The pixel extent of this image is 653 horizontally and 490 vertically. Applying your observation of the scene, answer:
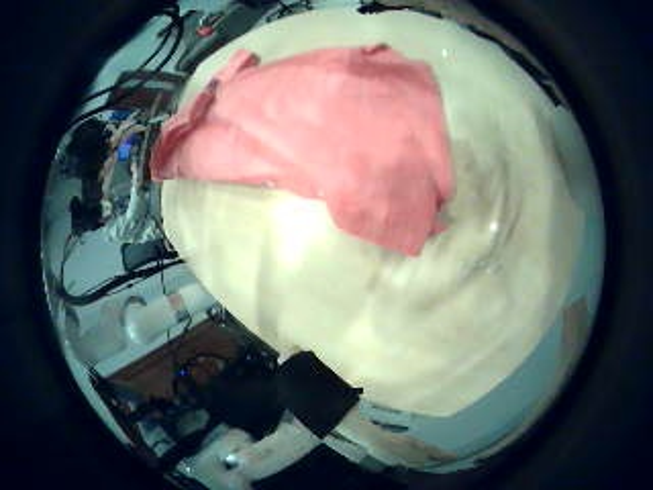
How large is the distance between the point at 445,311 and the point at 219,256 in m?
0.42

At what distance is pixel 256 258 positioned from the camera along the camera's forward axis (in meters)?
0.25

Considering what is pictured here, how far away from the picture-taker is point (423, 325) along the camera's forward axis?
0.16 m

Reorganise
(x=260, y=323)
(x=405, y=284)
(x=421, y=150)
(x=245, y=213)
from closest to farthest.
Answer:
(x=421, y=150) → (x=405, y=284) → (x=245, y=213) → (x=260, y=323)

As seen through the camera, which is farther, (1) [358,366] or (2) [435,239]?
(1) [358,366]

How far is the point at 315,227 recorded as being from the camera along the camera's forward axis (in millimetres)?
193

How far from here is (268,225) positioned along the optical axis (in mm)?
224

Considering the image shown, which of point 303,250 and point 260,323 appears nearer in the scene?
point 303,250

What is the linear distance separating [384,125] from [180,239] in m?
0.62

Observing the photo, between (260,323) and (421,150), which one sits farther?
(260,323)

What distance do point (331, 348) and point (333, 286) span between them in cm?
12.3

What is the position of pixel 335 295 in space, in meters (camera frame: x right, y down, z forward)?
(0.019, 0.074, 0.202)

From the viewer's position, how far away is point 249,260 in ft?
0.85

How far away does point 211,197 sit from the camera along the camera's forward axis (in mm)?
277

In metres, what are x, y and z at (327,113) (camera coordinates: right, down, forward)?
(0.007, -0.151, 0.150)

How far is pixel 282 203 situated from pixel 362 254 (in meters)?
0.12

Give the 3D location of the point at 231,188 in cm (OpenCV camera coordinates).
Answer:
(-16.3, -9.4, 24.5)

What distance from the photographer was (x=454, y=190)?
121 millimetres

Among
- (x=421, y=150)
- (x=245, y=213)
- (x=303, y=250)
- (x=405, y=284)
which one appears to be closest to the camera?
(x=421, y=150)

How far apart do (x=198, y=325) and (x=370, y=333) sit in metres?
1.83

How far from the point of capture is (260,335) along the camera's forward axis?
0.31 meters

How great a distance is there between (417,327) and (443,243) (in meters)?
0.11

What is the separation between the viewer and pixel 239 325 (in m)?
0.44
